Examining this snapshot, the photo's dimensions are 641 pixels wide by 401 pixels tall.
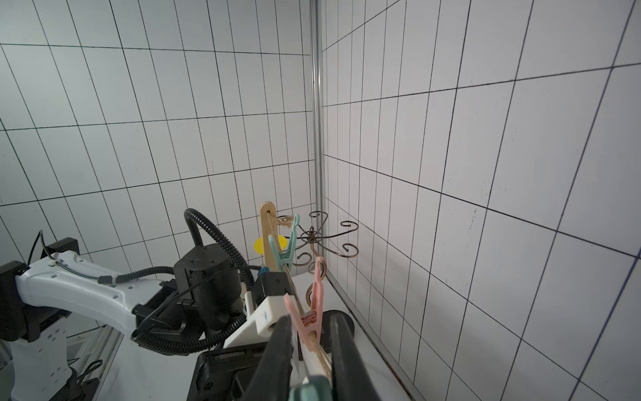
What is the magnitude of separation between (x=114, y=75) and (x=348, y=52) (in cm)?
62.5

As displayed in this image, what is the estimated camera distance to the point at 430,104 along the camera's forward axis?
399 mm

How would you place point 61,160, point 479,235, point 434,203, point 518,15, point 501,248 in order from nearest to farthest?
point 518,15 < point 501,248 < point 479,235 < point 434,203 < point 61,160

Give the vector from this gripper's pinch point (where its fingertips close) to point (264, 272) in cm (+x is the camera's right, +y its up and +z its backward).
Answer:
(-4.9, -1.7, -12.9)

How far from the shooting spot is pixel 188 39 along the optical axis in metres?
0.632

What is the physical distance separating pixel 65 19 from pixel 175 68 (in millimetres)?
229

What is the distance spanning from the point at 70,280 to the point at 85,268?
2.8 cm

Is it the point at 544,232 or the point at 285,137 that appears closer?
the point at 544,232

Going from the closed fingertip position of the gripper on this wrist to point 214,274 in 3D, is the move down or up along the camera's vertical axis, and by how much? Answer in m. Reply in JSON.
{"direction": "down", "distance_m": 0.027}

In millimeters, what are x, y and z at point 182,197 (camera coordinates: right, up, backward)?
(-423, 10, -734)

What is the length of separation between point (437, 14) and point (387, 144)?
22.5cm

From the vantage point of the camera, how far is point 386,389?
0.540 metres

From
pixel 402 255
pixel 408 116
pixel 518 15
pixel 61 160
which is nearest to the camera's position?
pixel 518 15

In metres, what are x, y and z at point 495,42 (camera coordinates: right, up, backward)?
(0.242, 0.194, -0.295)

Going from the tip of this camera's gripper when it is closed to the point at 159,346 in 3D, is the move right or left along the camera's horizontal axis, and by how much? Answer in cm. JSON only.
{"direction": "left", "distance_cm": 19.1}

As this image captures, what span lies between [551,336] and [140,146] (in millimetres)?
937

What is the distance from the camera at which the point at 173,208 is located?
0.732 m

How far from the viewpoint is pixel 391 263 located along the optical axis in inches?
22.40

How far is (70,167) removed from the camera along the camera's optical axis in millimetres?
604

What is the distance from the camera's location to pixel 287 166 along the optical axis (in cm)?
85.0

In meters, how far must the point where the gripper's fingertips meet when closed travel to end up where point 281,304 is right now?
0.116

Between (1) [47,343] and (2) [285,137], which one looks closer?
(1) [47,343]

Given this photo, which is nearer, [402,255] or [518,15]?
[518,15]

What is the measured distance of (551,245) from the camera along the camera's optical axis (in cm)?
27.0

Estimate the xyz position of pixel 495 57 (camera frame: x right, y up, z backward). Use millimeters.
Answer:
(244, 177, -297)

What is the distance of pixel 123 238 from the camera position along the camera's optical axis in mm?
699

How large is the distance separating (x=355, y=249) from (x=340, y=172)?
244mm
